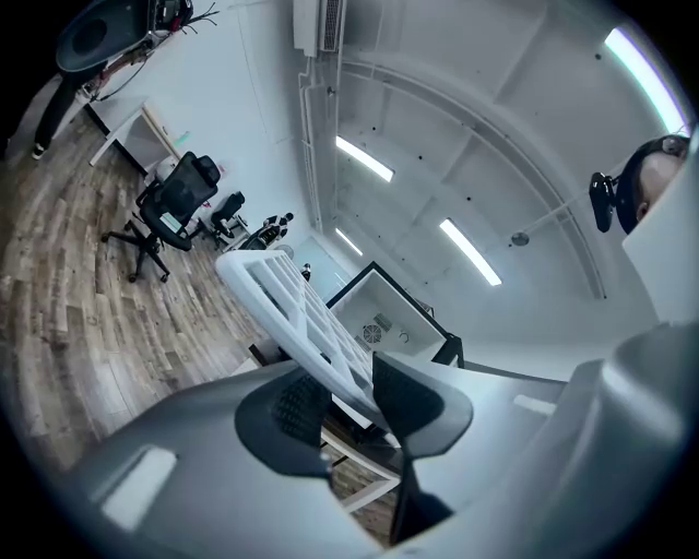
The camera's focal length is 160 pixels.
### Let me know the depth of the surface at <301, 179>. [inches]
Approximately 146.5 in

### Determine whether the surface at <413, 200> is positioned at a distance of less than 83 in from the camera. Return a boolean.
False

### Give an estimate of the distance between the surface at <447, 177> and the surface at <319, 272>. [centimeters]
Approximately 423.3 cm

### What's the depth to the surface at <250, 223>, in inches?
Approximately 138.6 in

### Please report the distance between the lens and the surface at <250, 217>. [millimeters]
Approximately 3414 mm

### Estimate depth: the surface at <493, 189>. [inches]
Approximately 69.9 in

